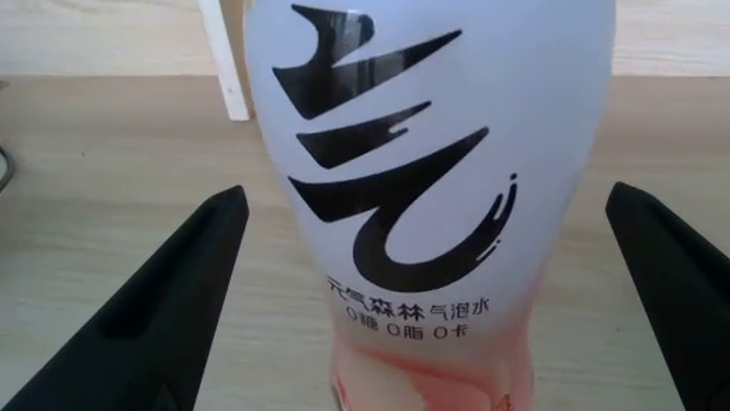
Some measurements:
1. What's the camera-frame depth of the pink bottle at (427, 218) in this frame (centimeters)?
7.2 centimeters
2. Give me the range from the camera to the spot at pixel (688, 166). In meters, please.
0.256 meters
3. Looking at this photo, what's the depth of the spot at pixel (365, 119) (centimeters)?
6.4 centimeters
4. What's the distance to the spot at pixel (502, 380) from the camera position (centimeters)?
11.0 centimeters
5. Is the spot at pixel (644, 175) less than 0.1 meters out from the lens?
No
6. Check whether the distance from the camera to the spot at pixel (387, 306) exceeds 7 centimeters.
Yes
